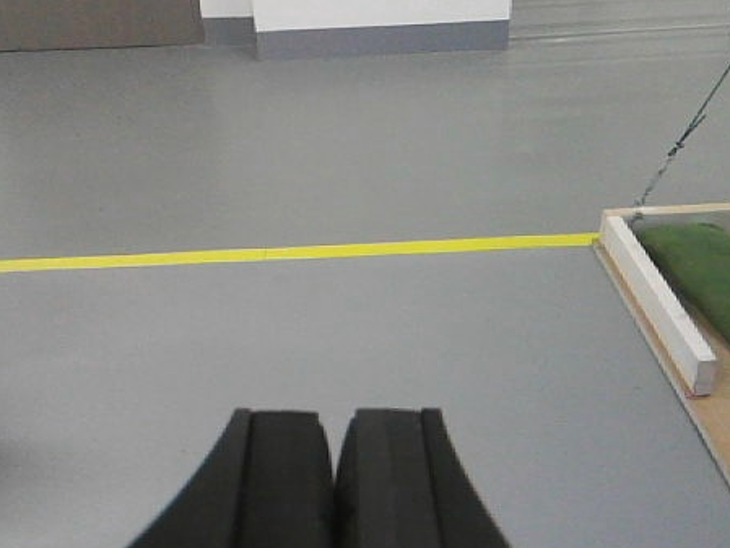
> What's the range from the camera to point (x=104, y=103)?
274 cm
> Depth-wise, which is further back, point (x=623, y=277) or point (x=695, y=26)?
Point (x=695, y=26)
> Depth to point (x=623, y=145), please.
230 cm
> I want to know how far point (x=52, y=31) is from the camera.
320 cm
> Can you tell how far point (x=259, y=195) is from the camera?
211 cm
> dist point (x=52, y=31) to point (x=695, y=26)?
253 cm
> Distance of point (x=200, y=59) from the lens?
309 cm
